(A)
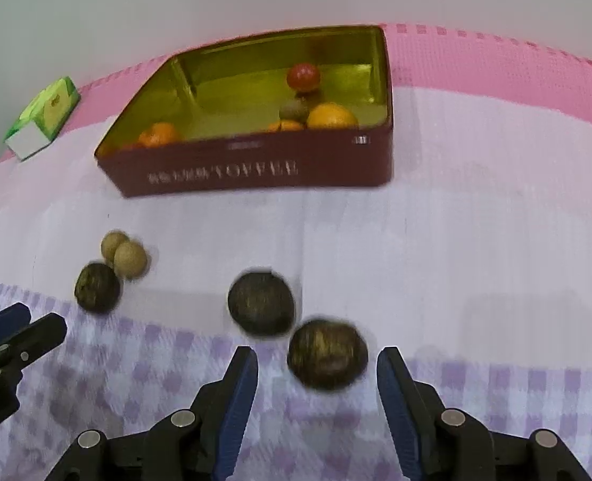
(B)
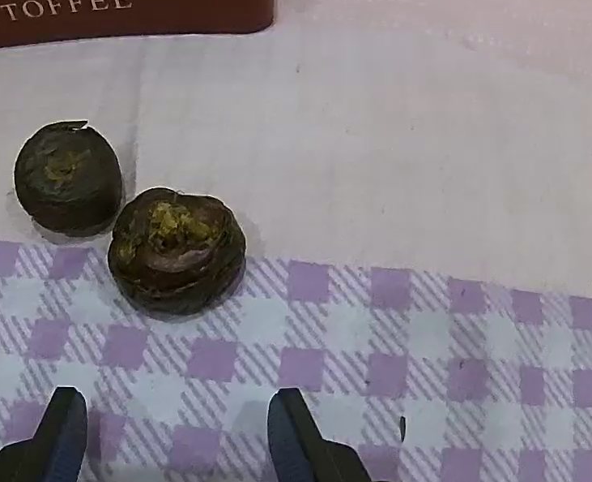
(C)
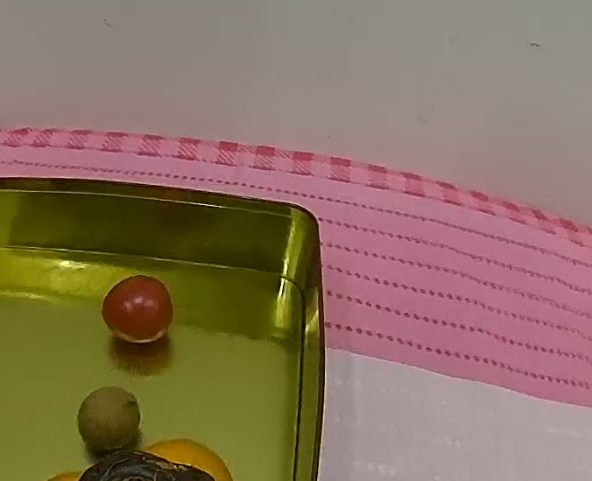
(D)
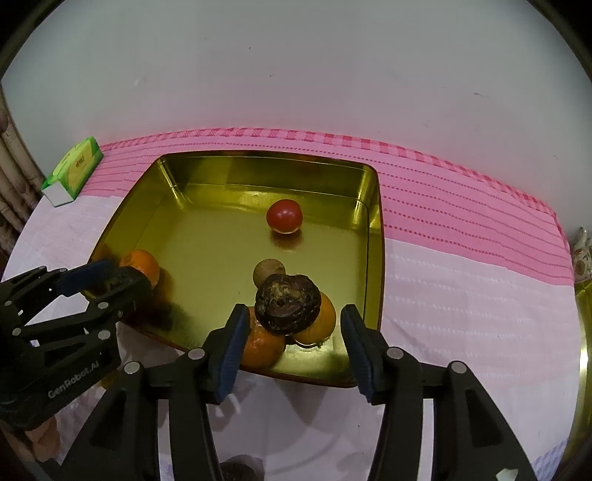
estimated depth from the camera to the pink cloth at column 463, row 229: 8.1 inches
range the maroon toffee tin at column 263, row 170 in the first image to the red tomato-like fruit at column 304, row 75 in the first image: 4.7 inches
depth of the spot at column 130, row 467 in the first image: 2.3 inches
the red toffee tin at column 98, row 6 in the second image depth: 7.4 inches
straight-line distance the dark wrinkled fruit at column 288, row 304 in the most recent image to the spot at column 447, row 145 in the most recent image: 12.1 inches
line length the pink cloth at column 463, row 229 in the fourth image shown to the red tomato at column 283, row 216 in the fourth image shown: 7.8 inches
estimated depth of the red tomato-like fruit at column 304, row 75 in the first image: 10.7 inches
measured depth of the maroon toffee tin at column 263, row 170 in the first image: 8.6 inches
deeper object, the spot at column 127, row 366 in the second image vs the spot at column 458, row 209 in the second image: The spot at column 458, row 209 in the second image
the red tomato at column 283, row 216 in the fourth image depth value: 7.4 inches
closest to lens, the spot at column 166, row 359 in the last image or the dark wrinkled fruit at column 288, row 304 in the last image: The dark wrinkled fruit at column 288, row 304 in the last image
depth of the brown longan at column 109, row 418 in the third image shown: 7.2 inches
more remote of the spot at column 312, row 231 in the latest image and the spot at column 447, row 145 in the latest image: The spot at column 447, row 145 in the latest image
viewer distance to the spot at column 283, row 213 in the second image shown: 6.4 inches
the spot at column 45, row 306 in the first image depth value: 8.8 inches
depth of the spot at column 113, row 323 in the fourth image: 3.5 inches
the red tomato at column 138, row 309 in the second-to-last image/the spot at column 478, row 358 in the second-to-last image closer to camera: The red tomato at column 138, row 309 in the second-to-last image
